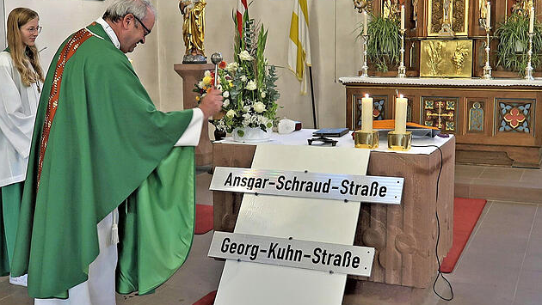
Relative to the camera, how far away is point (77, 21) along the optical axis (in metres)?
9.42

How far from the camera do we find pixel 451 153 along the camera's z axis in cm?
448

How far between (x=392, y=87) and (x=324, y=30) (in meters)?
1.98

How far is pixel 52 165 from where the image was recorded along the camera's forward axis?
320cm

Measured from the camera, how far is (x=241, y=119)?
417 cm

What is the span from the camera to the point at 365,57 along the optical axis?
28.5ft

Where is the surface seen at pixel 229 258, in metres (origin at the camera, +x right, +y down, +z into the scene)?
(-0.24, 0.60, 3.85)

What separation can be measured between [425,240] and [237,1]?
7.16m

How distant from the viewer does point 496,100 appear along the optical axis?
7747 millimetres

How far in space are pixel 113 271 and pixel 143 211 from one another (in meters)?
0.40

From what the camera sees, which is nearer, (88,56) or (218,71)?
(88,56)

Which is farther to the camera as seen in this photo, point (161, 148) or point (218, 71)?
point (218, 71)

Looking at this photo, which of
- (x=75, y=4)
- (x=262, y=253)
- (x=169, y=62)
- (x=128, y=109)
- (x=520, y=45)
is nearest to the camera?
(x=128, y=109)

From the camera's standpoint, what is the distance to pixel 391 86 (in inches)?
323

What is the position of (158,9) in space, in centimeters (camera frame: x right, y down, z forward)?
(-185, -235, 1102)

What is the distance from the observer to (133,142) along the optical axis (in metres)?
3.24

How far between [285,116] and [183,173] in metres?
6.86

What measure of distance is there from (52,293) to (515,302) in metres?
2.64

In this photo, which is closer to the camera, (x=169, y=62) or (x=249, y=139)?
(x=249, y=139)

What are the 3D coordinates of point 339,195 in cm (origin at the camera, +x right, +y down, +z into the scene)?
(38, 24, 377)

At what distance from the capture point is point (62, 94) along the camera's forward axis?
322 cm

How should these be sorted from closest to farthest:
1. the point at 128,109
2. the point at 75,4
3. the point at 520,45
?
the point at 128,109, the point at 520,45, the point at 75,4

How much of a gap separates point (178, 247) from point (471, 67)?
5.81 metres
